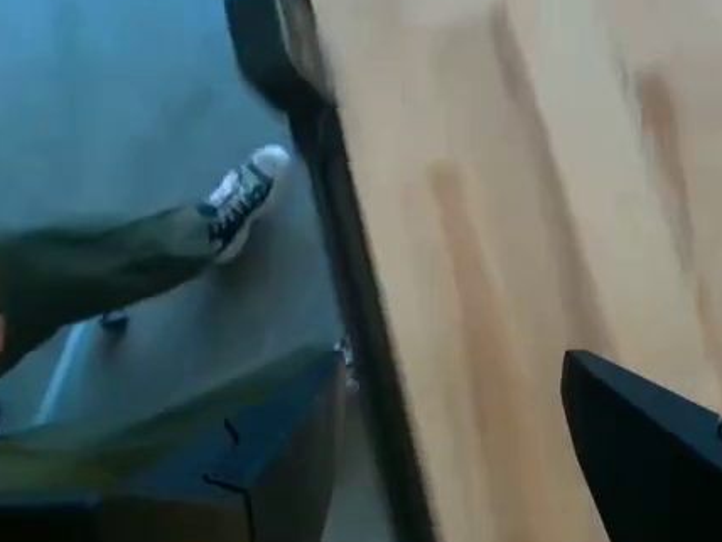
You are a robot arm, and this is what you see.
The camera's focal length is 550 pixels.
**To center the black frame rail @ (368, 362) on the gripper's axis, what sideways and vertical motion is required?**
Left by 0.029 metres, down by 0.071 metres

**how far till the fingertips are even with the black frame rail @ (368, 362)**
0.131 metres

